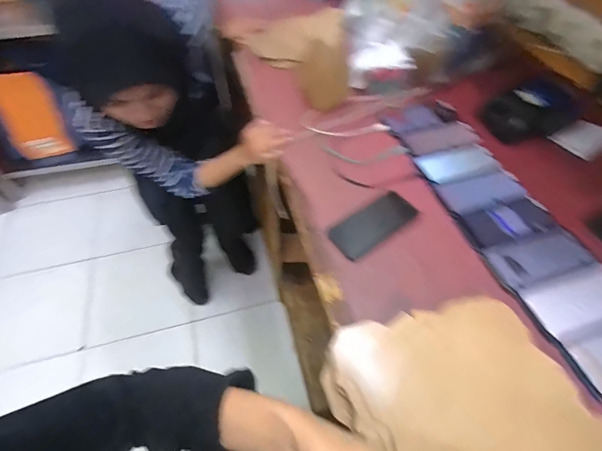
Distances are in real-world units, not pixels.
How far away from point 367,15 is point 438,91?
29.1 cm

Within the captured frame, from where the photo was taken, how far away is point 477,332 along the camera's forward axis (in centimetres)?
43.5

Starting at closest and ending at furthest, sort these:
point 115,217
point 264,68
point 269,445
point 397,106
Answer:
point 269,445
point 397,106
point 264,68
point 115,217

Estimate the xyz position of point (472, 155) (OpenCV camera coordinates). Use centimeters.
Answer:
(35.3, -14.4, 66.9)

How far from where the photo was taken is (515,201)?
1.930 feet

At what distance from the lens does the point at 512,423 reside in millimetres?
367

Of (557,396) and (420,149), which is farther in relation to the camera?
(420,149)

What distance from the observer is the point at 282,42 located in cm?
108.2

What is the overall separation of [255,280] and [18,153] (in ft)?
4.201

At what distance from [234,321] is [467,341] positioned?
1.039 meters

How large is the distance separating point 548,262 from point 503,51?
0.650m

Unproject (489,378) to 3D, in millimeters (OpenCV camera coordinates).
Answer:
(233, 190, 402)

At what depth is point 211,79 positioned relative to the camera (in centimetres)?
85.5

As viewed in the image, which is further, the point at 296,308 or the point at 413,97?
the point at 296,308

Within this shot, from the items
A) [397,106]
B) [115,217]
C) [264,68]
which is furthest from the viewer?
[115,217]

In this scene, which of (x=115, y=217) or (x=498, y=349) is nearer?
(x=498, y=349)

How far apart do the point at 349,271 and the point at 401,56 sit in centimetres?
55.2

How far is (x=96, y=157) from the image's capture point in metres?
1.624

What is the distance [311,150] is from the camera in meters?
0.674

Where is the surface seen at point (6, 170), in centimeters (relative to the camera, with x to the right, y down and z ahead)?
(-140.7, -26.4, 155.5)

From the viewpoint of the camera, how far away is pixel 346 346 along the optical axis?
43.5 cm

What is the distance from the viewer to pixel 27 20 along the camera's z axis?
115.4 centimetres

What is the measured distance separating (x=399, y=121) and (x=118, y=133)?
61.6cm
